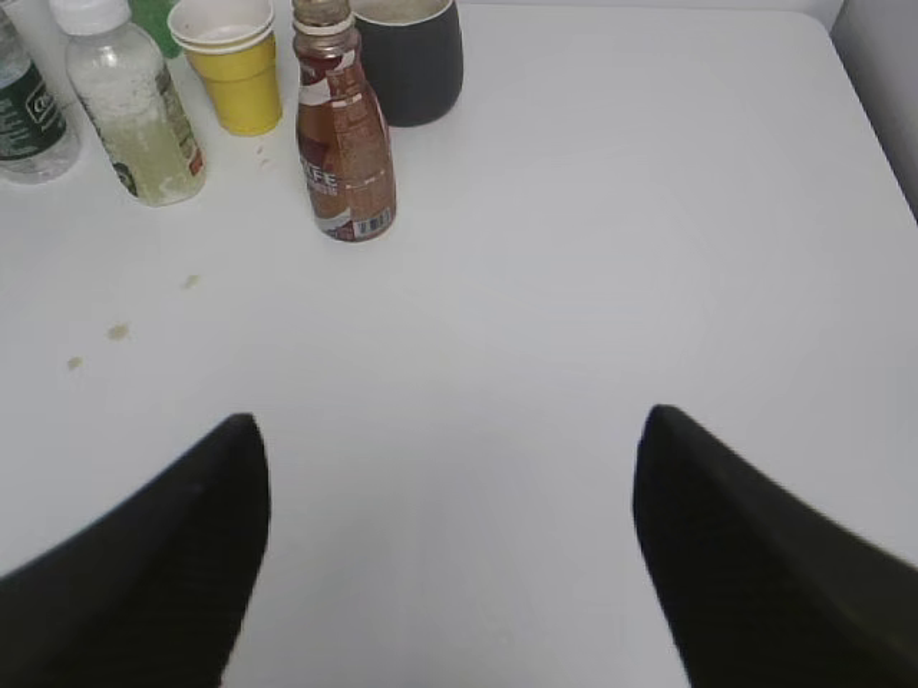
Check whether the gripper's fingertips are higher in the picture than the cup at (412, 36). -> no
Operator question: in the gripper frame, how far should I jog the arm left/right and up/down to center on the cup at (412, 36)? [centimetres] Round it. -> 2 cm left, 5 cm up
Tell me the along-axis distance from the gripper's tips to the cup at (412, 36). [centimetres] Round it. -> 42 cm
